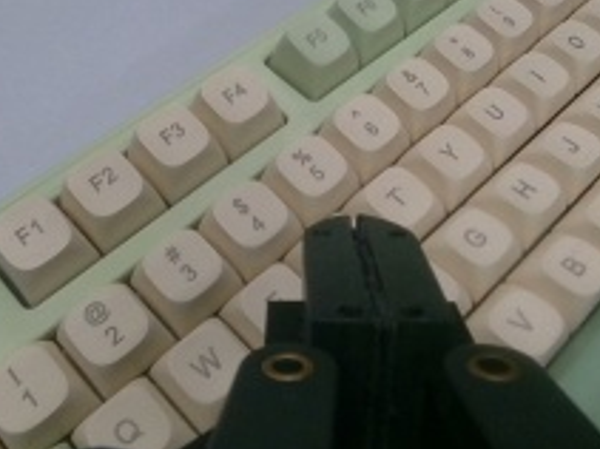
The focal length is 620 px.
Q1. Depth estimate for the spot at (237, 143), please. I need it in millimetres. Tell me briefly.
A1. That's 143 mm.

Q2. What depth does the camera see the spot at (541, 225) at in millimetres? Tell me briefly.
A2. Approximately 137 mm.

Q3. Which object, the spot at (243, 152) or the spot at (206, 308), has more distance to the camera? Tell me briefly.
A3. It's the spot at (243, 152).

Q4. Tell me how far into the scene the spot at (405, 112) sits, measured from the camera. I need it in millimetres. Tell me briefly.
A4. Roughly 148 mm from the viewpoint.

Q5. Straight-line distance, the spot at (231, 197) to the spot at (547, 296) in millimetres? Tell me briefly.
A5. My estimate is 68 mm.

